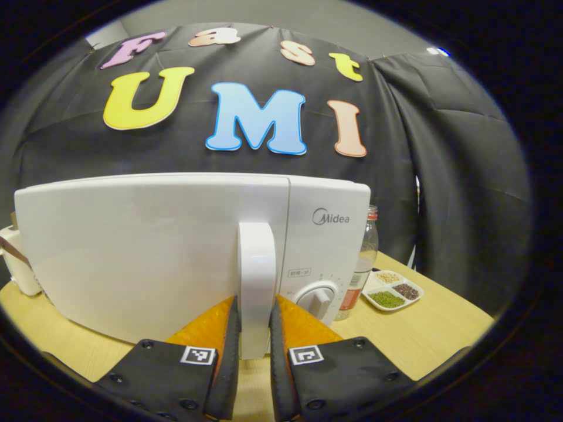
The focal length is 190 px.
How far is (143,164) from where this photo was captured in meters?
0.462

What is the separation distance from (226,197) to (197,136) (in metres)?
0.533

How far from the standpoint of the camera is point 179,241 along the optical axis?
0.116 metres

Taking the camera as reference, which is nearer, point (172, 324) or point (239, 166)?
point (172, 324)

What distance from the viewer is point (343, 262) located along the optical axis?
15.9 centimetres

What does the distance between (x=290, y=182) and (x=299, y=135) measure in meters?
0.600

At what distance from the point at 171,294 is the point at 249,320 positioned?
0.071m

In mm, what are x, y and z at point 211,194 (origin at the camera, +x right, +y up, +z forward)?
(-46, 12, 116)

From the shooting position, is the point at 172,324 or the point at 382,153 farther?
the point at 382,153

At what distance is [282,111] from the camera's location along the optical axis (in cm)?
61.3

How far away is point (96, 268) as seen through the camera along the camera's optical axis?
9.7cm

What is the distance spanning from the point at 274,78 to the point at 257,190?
2.519 feet

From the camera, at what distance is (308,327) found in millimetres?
90

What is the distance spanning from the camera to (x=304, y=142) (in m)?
0.662

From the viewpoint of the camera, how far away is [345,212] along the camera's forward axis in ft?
0.484

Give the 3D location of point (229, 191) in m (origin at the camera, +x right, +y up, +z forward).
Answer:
(-0.034, 0.015, 0.119)

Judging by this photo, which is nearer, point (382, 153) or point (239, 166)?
point (239, 166)

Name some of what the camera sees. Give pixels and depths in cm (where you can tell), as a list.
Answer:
- desk (429, 328)
- door handle (256, 281): 10.3 cm
